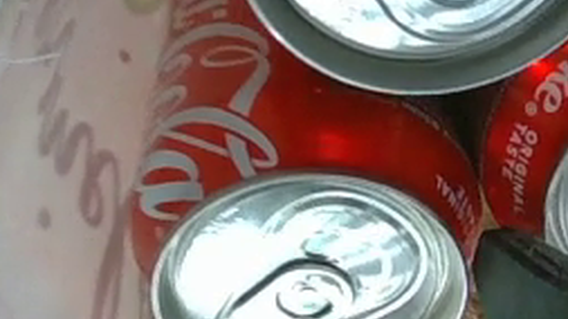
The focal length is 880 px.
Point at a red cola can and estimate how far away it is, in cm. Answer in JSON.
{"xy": [308, 207], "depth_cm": 14.0}
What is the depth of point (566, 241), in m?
0.141
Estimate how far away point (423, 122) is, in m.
0.146
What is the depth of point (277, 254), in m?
0.146
